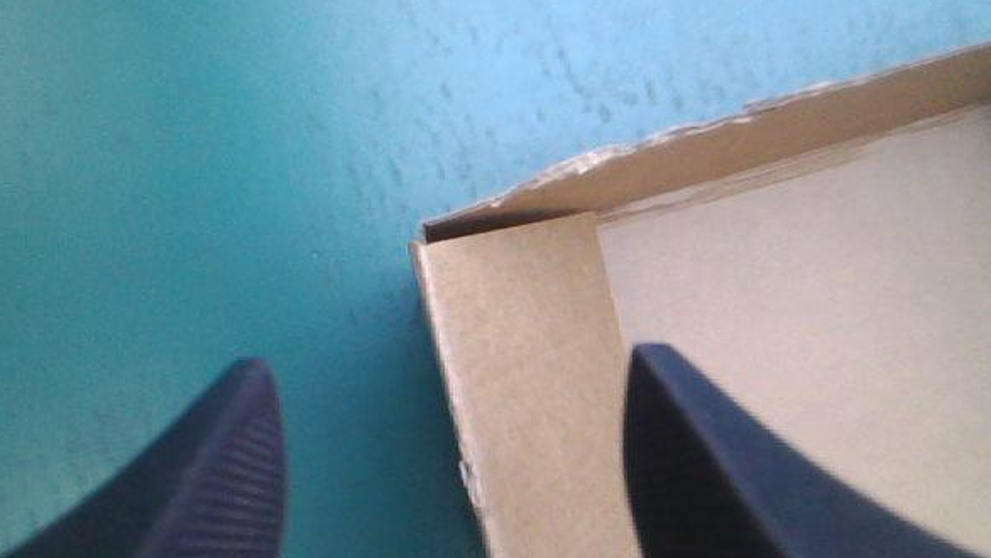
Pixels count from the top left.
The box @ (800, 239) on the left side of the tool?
Nope.
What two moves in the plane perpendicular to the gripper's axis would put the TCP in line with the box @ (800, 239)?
Right by 13.1 centimeters, down by 5.3 centimeters.
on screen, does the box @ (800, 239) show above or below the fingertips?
Above.
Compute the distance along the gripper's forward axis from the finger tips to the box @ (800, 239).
Approximately 18.1 centimeters.
